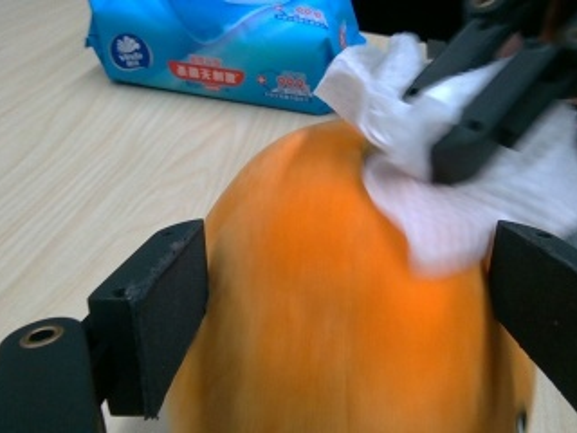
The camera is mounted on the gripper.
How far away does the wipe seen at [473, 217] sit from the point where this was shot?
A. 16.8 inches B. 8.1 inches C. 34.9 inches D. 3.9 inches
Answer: D. 3.9 inches
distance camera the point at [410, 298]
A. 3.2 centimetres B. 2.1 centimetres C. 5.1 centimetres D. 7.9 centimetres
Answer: D. 7.9 centimetres
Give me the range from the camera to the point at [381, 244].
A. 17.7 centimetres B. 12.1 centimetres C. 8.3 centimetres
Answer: C. 8.3 centimetres
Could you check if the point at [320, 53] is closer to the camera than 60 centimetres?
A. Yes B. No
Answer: A. Yes
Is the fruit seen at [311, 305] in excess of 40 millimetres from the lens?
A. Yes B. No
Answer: A. Yes
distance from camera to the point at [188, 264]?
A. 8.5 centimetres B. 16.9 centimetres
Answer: A. 8.5 centimetres
